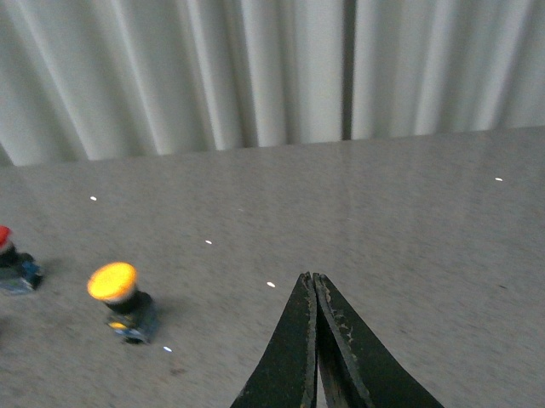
Operator: If a tracker's offset is estimated x minus true x (rightward positive), and it put the estimate on the yellow cap seen at (112, 282) when the truth was the red-capped pushbutton, is the offset positive or negative?
[a] positive
[b] negative
Robot: a
Operator: Suppose the red-capped pushbutton and the yellow cap seen at (112, 282) swapped spots. In the image, which side of the red-capped pushbutton would the yellow cap seen at (112, 282) then be on: right or left?
[a] right
[b] left
Robot: b
